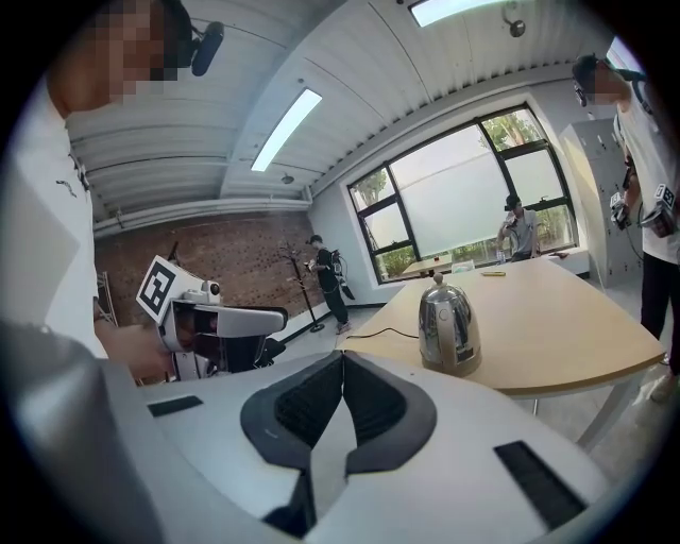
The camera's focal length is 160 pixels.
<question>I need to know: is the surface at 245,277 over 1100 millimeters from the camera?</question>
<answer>yes</answer>
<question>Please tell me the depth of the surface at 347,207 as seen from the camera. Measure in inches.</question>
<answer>Somewhere near 117.8 inches.</answer>
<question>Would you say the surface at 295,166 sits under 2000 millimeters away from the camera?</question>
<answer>no</answer>
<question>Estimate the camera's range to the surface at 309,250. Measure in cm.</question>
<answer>About 350.2 centimeters from the camera.</answer>
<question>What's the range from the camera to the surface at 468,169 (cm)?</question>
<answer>About 178.5 centimeters from the camera.</answer>
